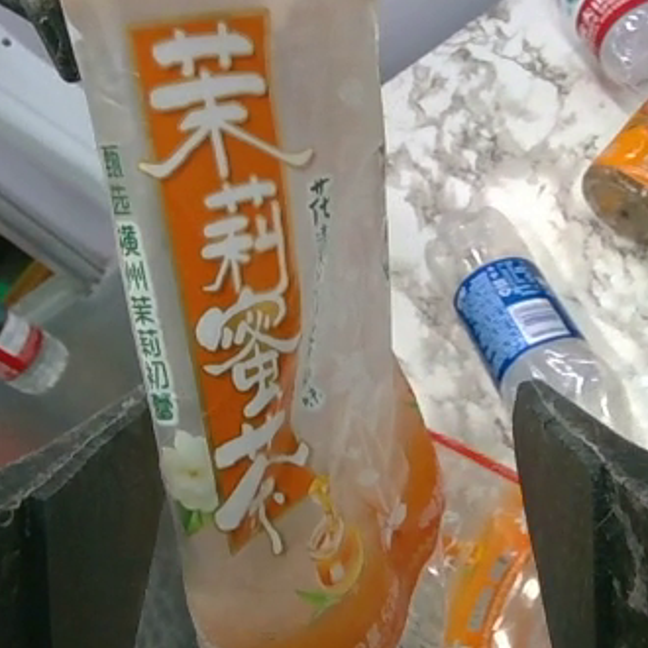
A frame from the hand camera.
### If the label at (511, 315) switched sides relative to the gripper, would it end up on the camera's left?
yes

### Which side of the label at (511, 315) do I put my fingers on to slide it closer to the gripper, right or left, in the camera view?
right

